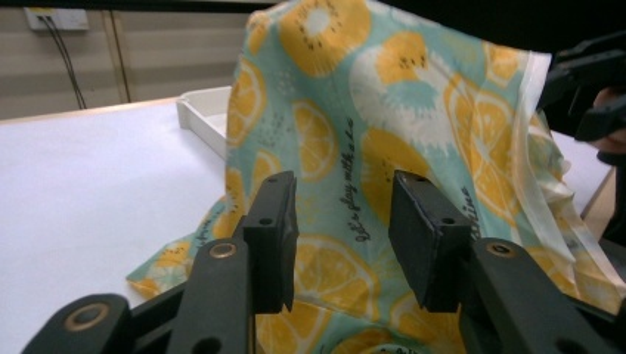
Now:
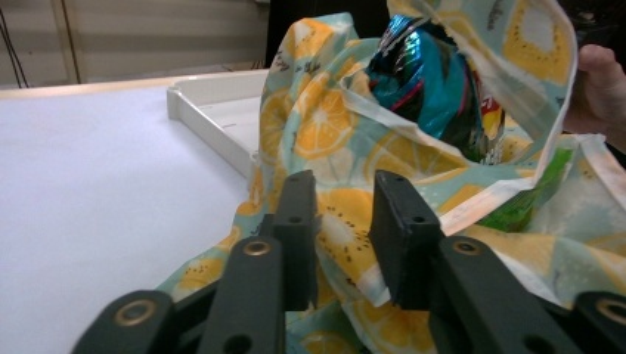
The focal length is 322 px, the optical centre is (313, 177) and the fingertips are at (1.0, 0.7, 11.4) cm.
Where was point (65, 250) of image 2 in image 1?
[67, 237]
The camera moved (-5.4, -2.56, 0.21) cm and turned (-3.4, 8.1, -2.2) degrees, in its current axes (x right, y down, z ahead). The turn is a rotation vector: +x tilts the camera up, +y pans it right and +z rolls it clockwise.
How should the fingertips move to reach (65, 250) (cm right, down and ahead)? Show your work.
In image 1: (67, 237)
Lens distortion: small
Corrected for the turn = (67, 237) rotated by (3.4, -8.1, 2.2) degrees = (-14, 212)
Shift in x = -14 - 65 = -79 px
Pixels from centre = -14 - 313 = -327 px
Depth = (focal length × move right - pixels from centre × move ahead) / shift = (322 × (-5.4) - (-327) × 0.21) / (-79) = (-1738.8 - (-68.67)) / (-79) = -1670.13 / (-79) = 21.1 cm
Right of the camera = (x - centre x) × depth / focal length = (65 - 313) × 21.1 / 322 = -16.3 cm
Down from the camera = (y - centre y) × depth / focal length = (250 - 177) × 21.1 / 322 = 4.8 cm
Offset = (right, down, depth) - fingertips = (-16.3, 4.8, 21.1) - (1.0, 0.7, 11.4) = (-17.3, 4.1, 9.7) cm
Between the fingers? no
